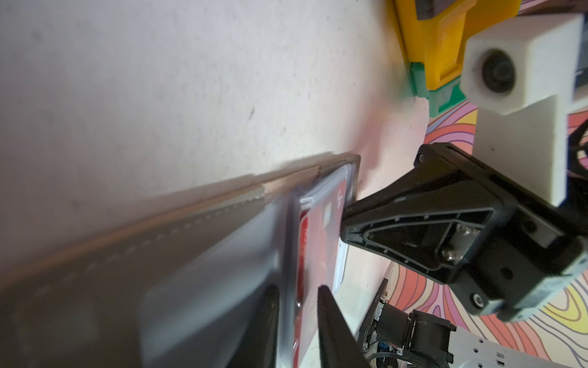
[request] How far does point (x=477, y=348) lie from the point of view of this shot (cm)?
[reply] 33.3
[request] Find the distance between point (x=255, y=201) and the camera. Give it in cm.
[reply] 7.5
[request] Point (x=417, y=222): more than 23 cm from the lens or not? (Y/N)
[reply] N
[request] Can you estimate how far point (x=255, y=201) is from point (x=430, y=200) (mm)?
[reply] 101
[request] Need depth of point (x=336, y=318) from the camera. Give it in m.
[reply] 0.074
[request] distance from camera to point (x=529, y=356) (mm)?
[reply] 302
